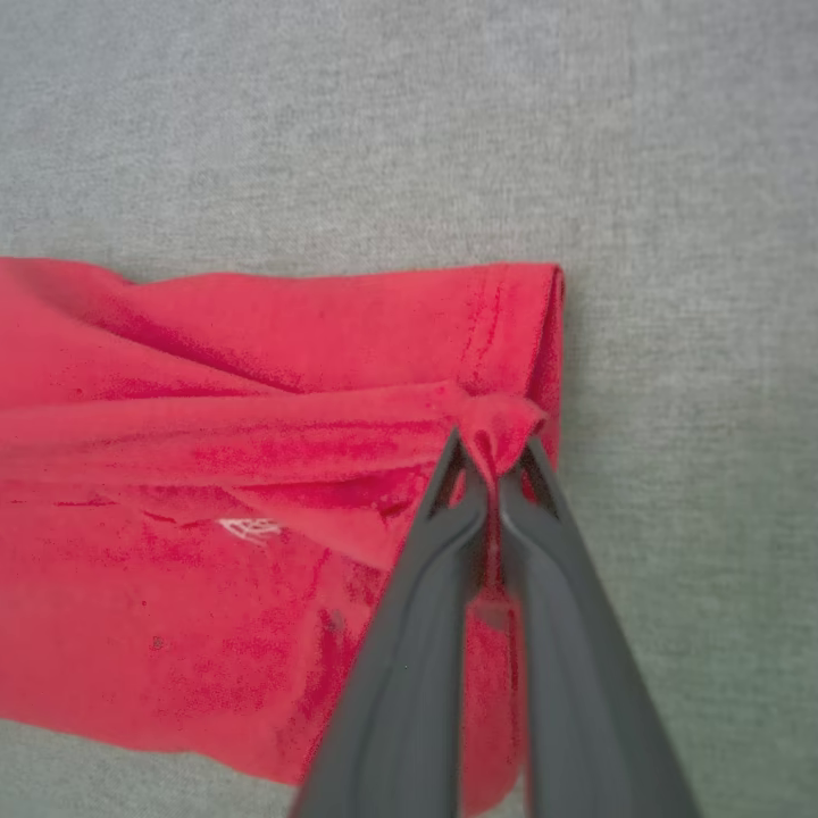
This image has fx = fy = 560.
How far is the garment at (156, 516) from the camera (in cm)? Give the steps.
True size: about 13.8 cm
Edge pixels: (154, 749), (160, 282)
Apparent size = sqrt((160 - 154)^2 + (749 - 282)^2) = 467 px
Distance = focal length * true size / apparent size = 560 * 13.8 / 467 = 16.5 cm
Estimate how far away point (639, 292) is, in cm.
13.5
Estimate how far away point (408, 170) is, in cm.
15.8
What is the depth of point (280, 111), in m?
0.177
